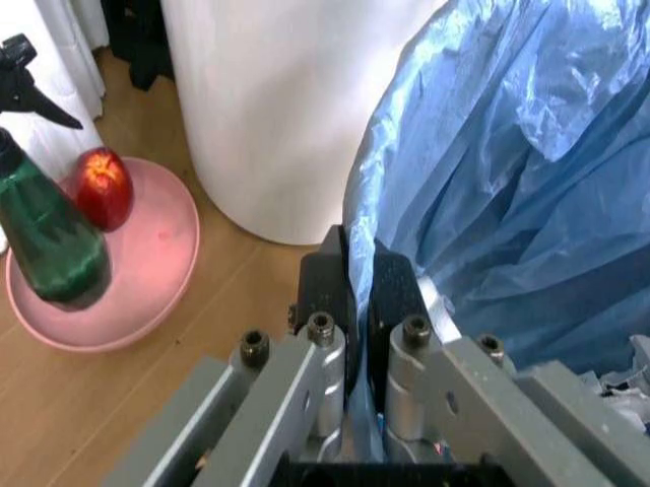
the pink plate at 164,264 or the green spray bottle at 46,245 in front: green spray bottle
farther from camera (the crinkly light-blue bag at 507,183 vs pixel 290,136): pixel 290,136
pixel 70,233 depth (from camera) (centimeters): 35
camera depth of pixel 435,388 (centimeters): 8
pixel 81,146 range from camera (centimeters): 41
greater camera distance (pixel 238,188, pixel 171,39): pixel 238,188
pixel 501,384 camera depth (centimeters): 7
